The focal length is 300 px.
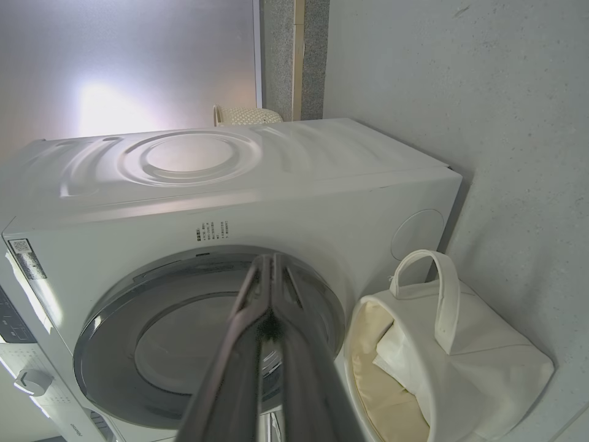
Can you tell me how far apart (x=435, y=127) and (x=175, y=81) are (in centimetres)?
100.4

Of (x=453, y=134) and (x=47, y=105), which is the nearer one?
(x=453, y=134)

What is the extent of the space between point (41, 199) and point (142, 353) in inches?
12.49

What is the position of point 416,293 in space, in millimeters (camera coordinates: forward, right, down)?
(513, 200, 120)

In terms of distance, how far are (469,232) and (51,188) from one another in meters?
0.72

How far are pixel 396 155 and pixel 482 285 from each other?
289 millimetres

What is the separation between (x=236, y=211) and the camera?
43.9 centimetres

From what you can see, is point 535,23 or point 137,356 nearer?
point 535,23

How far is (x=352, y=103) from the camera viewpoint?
928 mm

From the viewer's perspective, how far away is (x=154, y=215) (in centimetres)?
40.3

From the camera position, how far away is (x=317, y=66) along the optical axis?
3.388ft

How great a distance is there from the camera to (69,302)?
0.42m

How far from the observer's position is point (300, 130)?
0.72 metres

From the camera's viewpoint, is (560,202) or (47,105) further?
(47,105)

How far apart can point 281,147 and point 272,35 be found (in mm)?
746

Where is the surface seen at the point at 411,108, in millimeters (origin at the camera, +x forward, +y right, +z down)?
(696, 262, -252)

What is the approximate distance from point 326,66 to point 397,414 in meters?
1.02

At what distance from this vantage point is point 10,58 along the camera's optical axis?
93.4 cm

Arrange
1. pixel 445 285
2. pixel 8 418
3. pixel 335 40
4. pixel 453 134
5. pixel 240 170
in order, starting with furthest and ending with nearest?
pixel 8 418 → pixel 335 40 → pixel 453 134 → pixel 240 170 → pixel 445 285

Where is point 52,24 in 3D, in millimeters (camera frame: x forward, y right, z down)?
(941, -830, -678)

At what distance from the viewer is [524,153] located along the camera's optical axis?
47.5 cm

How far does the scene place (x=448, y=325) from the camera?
0.40 meters

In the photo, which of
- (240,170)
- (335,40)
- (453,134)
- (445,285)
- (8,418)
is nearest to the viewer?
(445,285)
